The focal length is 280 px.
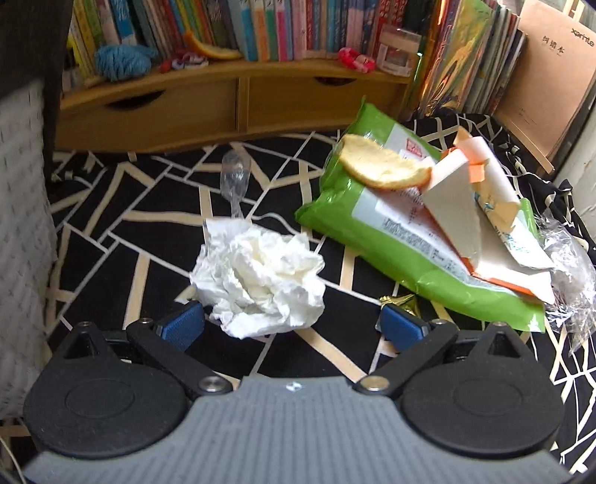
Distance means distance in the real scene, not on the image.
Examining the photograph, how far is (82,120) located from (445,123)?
0.471 meters

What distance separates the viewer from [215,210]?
0.727 ft

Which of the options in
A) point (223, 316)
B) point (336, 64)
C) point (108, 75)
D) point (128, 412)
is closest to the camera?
point (128, 412)

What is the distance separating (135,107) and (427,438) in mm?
316

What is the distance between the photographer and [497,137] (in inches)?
14.36

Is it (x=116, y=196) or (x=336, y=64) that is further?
(x=336, y=64)

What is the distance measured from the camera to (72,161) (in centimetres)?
21.7

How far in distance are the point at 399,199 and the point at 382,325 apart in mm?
108

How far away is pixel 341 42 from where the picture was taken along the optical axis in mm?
294

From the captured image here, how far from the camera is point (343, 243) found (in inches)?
8.06

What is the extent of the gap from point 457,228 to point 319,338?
12.9 centimetres

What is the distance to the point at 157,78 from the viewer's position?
0.217 meters

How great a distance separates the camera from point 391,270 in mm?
186

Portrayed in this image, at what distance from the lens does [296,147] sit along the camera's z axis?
0.946ft

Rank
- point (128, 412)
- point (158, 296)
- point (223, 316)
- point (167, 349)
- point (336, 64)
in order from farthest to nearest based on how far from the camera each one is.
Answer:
point (336, 64), point (158, 296), point (223, 316), point (167, 349), point (128, 412)

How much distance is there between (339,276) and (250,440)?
0.160 meters

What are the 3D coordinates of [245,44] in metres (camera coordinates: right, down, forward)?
(-0.054, -0.209, 0.242)

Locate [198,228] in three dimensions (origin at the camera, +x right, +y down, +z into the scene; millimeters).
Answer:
(-76, -8, 207)

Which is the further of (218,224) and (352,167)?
(352,167)

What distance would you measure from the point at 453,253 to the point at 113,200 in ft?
0.960

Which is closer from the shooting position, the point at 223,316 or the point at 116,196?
the point at 223,316

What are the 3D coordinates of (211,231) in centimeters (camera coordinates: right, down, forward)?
(-5.2, -0.5, 16.7)

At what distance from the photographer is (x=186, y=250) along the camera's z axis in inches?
7.56
